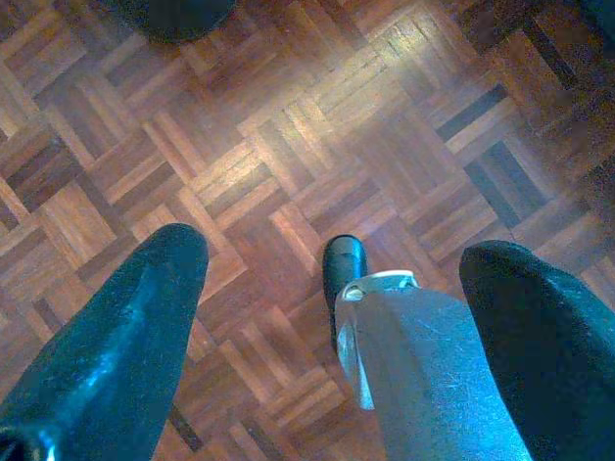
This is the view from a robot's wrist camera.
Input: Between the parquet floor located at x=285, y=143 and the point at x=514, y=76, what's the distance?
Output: 0.378 metres
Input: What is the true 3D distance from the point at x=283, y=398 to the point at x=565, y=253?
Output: 0.515 metres
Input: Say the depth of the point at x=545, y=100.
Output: 0.618 metres
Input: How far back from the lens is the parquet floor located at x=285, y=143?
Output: 0.634 metres
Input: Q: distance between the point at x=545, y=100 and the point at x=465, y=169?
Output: 0.166 metres
